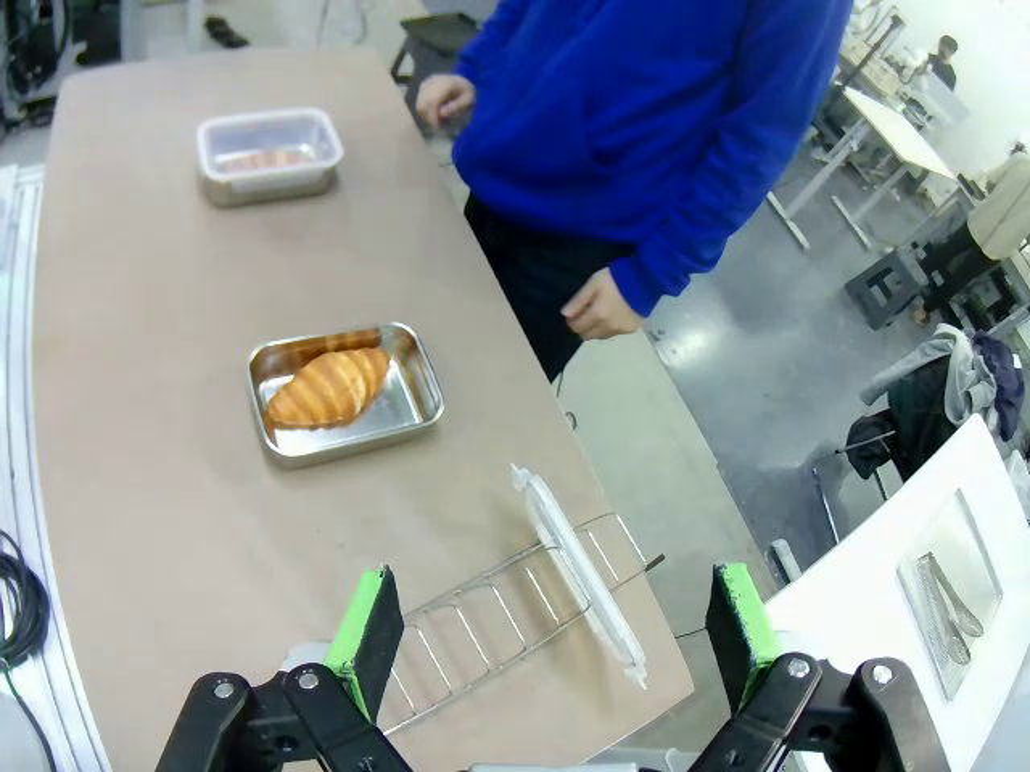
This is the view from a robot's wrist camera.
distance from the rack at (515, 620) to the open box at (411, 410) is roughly 251 mm
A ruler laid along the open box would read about 195 mm.
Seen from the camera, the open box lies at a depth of 636 mm.
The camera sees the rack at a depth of 563 mm.
